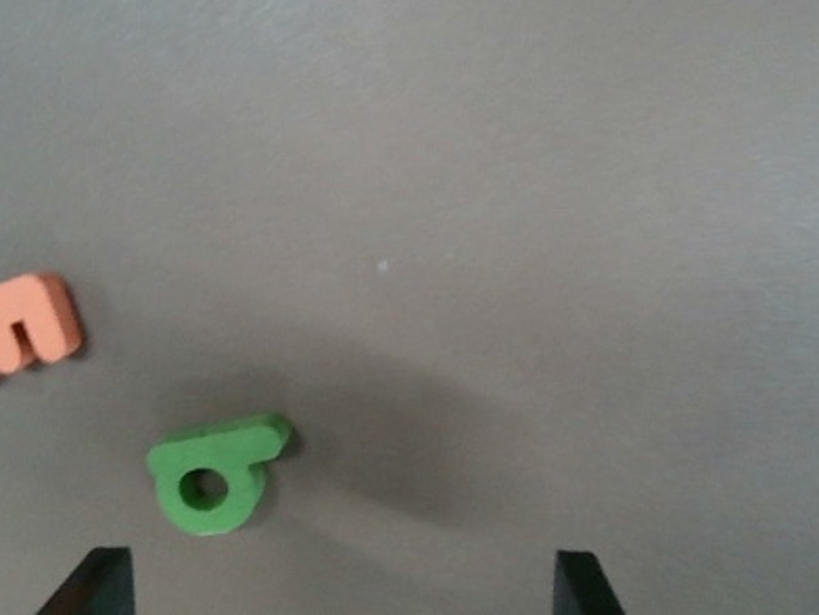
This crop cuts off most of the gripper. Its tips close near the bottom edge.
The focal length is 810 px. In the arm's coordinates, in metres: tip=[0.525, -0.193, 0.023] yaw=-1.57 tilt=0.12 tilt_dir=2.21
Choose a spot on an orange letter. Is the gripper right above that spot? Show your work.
Orange letter: pixel (7, 327)
Spot straight below the gripper: (362, 538)
Gap right in the image ≈ -0.080 m
Gap up in the image ≈ 0.052 m
Image right, in the arm's axes = (cos(yaw), sin(yaw)) = (cos(-1.57), sin(-1.57)) = (0.001, -1.000)
Image up, in the arm's axes = (-sin(yaw), cos(yaw)) = (1.000, 0.001)
Move = gap right × image right + gap up × image up = -0.080 × (0.001, -1.000) + 0.052 × (1.000, 0.001) = (0.052, 0.080) m
Goal = tip + move = (0.525, -0.193) + (0.052, 0.080) = (0.577, -0.113) m
Length of the move = √(0.052² + 0.080²) = 0.095 m
Lined up (within 0.02 m)? 0.095 ≥ 0.02, so no
